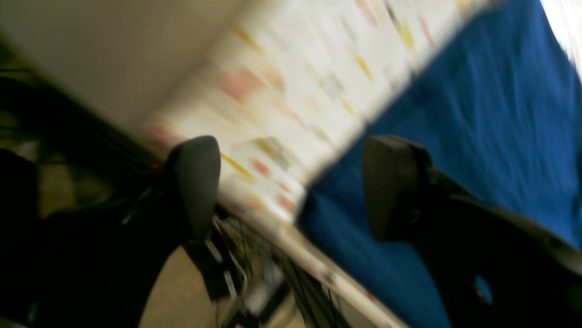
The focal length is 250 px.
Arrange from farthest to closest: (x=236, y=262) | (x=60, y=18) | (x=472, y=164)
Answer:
(x=236, y=262)
(x=472, y=164)
(x=60, y=18)

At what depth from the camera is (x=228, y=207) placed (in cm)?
14.1

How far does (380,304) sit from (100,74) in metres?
0.234

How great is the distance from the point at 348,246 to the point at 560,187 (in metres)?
0.254

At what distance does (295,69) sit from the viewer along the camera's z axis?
159 mm

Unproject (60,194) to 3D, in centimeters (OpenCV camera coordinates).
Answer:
(-67.3, 8.0, 69.8)

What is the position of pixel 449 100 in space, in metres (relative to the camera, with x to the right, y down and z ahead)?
(0.124, -0.053, 0.199)

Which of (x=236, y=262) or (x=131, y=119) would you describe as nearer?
(x=131, y=119)

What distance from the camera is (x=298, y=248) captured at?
0.155 meters

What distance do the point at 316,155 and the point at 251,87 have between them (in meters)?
0.063

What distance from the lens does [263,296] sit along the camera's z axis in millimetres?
920

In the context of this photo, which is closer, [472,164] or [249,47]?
[249,47]

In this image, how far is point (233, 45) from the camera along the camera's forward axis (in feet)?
0.501

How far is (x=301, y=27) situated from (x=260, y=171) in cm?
9.4

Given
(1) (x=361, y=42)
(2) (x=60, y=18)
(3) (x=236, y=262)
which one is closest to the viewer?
(2) (x=60, y=18)

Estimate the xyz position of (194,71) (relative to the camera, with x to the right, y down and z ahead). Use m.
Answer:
(-0.061, -0.058, 0.149)

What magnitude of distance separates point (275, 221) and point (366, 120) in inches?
3.98

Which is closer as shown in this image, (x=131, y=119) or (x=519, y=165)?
(x=131, y=119)

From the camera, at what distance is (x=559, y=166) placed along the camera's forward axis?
0.816 feet

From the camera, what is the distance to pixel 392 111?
191mm

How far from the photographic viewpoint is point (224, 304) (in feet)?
2.921

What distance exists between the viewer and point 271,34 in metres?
0.146

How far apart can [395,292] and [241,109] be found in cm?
17.3
